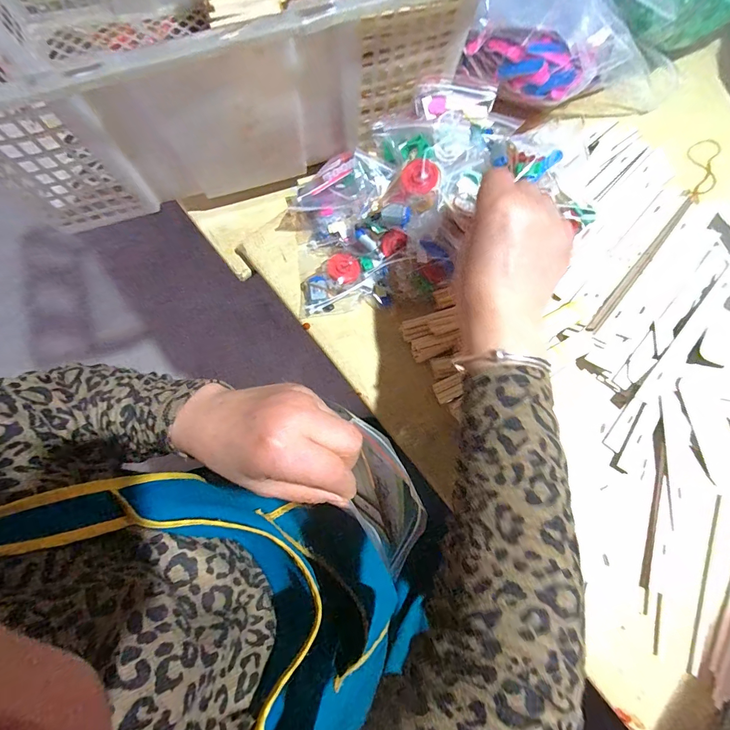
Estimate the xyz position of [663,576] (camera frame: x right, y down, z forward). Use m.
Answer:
(0.257, 0.182, 0.332)

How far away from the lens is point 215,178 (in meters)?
0.403

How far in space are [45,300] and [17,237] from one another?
213 mm

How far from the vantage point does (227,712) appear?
0.721 ft

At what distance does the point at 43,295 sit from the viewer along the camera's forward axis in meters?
1.324

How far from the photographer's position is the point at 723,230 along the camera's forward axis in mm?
404

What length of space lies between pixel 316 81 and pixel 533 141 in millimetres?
209

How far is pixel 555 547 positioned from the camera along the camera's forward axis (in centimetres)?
21.2

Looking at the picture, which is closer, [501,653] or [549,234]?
[501,653]

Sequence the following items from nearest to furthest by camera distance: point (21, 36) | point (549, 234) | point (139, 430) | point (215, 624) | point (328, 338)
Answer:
point (215, 624), point (549, 234), point (139, 430), point (328, 338), point (21, 36)

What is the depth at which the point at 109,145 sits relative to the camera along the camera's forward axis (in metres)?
0.317

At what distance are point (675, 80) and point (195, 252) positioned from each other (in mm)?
1140

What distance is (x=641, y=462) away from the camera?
1.177 feet

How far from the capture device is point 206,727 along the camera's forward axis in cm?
20.8

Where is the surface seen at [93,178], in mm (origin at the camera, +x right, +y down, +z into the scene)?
(-244, -168, 347)

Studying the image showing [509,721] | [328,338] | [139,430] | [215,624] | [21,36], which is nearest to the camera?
[509,721]

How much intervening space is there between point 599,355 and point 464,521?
242 mm

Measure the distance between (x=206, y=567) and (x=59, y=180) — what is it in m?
0.349

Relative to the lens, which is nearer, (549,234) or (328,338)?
(549,234)

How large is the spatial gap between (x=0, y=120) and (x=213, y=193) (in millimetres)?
178

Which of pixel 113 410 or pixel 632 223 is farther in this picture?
pixel 632 223

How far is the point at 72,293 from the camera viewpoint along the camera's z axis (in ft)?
4.285

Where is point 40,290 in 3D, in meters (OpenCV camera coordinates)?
(-1.107, -0.253, 1.316)
